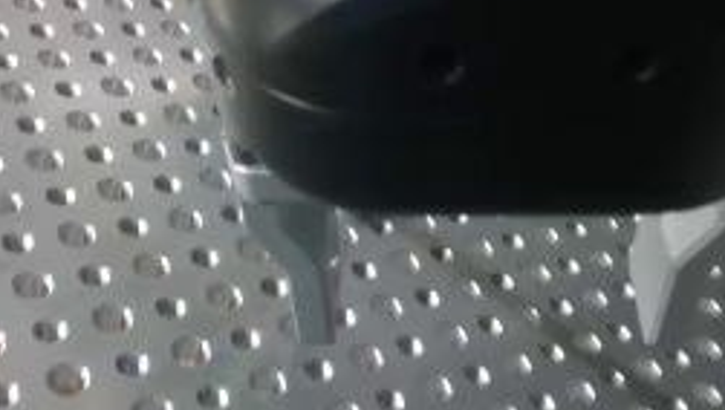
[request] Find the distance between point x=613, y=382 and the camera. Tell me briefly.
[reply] That's 25.1 cm.
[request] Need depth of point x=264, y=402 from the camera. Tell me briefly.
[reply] It's 21.0 cm away.
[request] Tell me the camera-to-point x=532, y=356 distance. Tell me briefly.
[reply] Maybe 24.5 cm.
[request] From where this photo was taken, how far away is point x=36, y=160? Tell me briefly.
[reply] 24.7 cm, roughly.
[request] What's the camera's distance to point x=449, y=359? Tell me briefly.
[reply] Its depth is about 23.6 cm.
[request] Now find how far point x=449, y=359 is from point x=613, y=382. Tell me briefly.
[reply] Best guess: 5.3 cm.
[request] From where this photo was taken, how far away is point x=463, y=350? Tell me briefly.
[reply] Looks like 24.0 cm.
